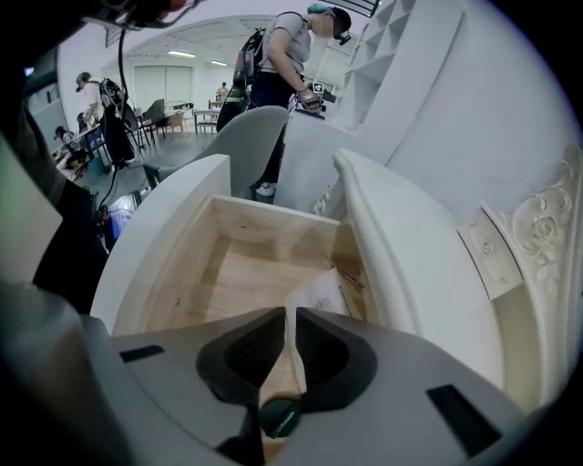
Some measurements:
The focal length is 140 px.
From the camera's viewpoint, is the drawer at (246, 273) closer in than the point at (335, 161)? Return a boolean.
true
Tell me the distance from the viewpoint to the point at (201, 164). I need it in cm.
15.4
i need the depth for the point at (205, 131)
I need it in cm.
213.0
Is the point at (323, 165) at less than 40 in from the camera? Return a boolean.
true
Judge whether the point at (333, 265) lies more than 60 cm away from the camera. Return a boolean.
false
